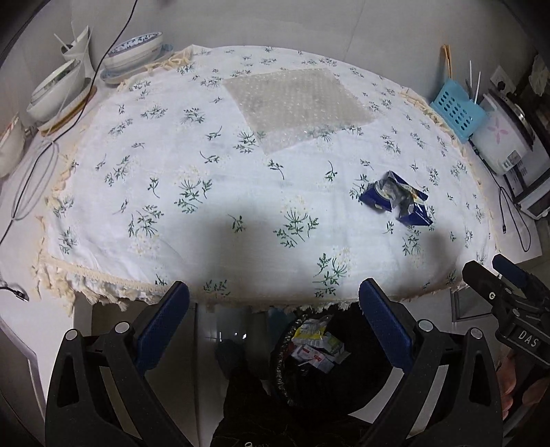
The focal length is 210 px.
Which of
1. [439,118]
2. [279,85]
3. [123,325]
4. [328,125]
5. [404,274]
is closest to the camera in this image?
[123,325]

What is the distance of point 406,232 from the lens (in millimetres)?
230

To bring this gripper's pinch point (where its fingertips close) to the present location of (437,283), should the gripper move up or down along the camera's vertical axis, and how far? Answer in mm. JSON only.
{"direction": "down", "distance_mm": 41}

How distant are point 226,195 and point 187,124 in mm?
133

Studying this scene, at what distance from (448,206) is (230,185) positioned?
1.127 feet

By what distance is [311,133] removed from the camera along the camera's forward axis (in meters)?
0.271

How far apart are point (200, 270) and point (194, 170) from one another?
11.5cm

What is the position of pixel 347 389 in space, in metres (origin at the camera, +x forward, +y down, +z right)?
(0.385, 0.405, 0.184)

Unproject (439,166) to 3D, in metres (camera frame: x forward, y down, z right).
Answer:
(0.304, -0.116, 0.323)

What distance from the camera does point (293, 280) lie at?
192 mm

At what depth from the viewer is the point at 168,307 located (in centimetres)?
8.6

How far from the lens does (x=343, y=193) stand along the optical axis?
237mm

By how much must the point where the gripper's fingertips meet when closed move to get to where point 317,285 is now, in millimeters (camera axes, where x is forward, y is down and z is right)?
(62, 21, 42)

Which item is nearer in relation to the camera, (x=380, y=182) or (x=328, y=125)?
(x=380, y=182)

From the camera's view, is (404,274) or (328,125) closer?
(404,274)

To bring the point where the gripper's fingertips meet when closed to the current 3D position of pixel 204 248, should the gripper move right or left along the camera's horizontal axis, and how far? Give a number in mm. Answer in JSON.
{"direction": "left", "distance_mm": 65}

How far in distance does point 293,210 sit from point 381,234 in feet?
0.350

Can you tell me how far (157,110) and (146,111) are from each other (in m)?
0.021

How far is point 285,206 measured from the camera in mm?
221

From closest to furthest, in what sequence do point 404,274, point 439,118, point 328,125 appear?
point 404,274 < point 328,125 < point 439,118

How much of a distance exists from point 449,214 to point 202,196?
36.7 centimetres

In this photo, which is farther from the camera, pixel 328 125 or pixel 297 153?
pixel 328 125

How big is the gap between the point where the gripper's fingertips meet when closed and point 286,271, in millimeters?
65

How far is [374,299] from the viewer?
9.2cm

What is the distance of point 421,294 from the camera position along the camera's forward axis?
0.208 meters

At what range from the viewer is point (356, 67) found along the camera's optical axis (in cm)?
41.8

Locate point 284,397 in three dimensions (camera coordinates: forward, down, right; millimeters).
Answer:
(307, 327, 23)
